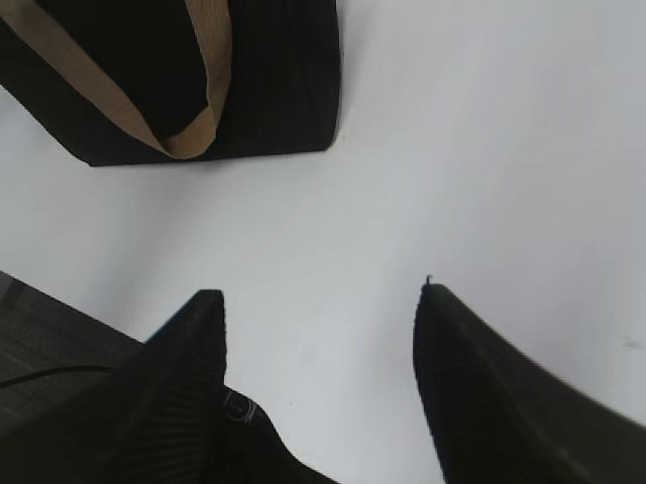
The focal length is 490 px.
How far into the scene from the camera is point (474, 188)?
0.417 m

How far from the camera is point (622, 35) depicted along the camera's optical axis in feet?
1.400

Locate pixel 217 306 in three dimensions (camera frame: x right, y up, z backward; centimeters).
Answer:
(-2.4, -1.8, -11.1)

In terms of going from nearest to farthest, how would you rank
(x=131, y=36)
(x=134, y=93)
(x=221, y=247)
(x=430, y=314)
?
(x=430, y=314), (x=131, y=36), (x=134, y=93), (x=221, y=247)

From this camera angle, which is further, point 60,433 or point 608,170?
point 608,170

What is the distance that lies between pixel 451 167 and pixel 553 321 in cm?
14.6

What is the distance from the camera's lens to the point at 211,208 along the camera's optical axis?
1.491ft

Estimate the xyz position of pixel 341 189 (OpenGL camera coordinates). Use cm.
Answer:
(1.4, 3.1, -43.7)

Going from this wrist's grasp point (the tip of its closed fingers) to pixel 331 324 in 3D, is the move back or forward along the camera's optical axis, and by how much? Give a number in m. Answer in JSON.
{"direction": "forward", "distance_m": 0.288}

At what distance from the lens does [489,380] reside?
7.9 cm

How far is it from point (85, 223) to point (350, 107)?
0.896ft

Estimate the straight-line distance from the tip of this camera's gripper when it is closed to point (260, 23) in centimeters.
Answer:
25.5

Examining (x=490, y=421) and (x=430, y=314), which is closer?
(x=490, y=421)

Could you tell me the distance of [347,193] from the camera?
43.5cm

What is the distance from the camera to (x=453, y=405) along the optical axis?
94 millimetres

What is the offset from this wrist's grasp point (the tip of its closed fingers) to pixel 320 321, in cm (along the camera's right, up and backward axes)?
(-0.3, -5.6, -29.0)

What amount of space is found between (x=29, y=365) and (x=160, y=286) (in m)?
1.205

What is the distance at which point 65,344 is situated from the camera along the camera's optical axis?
1380 millimetres

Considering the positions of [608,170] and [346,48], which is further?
[346,48]

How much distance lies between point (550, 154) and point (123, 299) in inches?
15.35

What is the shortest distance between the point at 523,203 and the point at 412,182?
0.091 meters

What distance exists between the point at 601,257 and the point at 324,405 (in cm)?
24.5

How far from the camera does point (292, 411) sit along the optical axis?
396 mm

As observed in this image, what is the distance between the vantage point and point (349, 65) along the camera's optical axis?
1.524ft

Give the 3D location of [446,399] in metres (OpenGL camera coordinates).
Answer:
(0.024, -0.035, -0.098)

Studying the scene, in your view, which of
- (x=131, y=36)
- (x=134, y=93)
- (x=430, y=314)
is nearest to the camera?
(x=430, y=314)

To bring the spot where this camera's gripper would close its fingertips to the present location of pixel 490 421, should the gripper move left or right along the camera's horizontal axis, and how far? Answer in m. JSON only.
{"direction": "right", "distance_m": 0.026}
